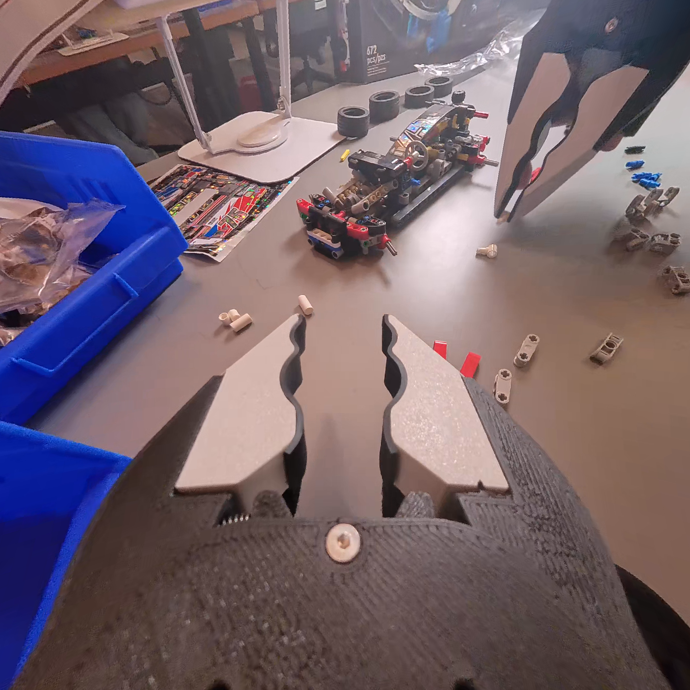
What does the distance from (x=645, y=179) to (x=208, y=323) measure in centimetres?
41.5

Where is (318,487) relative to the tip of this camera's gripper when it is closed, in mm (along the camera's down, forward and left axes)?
(94, 9, 15)

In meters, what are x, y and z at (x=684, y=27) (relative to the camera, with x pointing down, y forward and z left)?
(-0.174, 0.158, -0.186)

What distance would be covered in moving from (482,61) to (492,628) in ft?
2.292

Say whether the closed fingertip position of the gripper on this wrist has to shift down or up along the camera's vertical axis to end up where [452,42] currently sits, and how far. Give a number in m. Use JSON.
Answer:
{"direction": "up", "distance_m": 0.505}

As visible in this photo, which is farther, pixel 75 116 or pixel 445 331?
pixel 75 116

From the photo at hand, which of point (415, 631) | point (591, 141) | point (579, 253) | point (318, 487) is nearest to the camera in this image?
point (415, 631)

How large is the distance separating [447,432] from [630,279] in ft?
0.795

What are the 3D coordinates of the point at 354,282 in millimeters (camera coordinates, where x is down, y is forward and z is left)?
(-53, 246, -8)

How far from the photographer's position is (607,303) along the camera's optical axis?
205 millimetres

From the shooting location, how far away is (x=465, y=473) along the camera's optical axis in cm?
6.6

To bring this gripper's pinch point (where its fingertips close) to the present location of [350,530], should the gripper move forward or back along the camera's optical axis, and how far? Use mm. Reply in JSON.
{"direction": "back", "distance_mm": 100}

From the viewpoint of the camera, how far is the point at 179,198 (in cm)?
36.1

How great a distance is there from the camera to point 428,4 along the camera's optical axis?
0.453 metres

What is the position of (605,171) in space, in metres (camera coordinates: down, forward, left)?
(-0.174, 0.291, -0.262)

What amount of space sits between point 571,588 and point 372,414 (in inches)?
5.29

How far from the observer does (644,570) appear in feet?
0.416

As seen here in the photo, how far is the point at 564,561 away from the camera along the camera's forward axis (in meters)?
0.052

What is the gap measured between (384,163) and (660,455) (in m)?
0.268

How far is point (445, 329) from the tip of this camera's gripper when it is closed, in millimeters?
92

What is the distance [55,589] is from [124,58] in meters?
1.794

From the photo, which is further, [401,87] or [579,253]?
[401,87]

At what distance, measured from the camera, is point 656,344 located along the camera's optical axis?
0.604 feet

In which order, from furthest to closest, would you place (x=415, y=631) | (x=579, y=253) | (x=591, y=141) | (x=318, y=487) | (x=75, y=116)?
(x=75, y=116), (x=579, y=253), (x=591, y=141), (x=318, y=487), (x=415, y=631)

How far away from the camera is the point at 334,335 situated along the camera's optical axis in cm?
21.9

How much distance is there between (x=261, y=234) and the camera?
0.984 feet

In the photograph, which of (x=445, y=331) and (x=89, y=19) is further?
(x=89, y=19)
